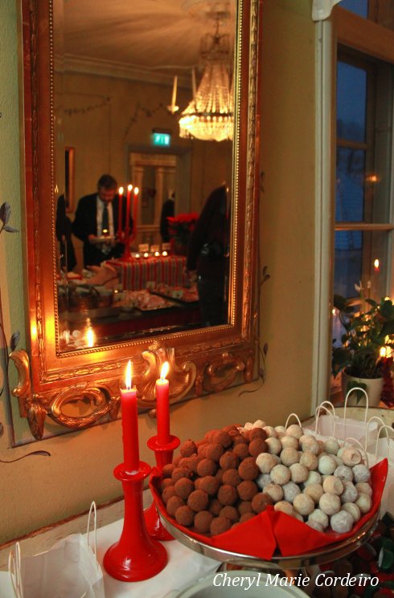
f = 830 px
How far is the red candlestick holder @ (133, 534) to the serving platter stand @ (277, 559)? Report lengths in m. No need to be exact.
About 0.3 metres

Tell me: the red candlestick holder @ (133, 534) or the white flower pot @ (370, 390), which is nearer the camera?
The red candlestick holder

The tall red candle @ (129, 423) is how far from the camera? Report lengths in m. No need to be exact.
About 1.4 metres

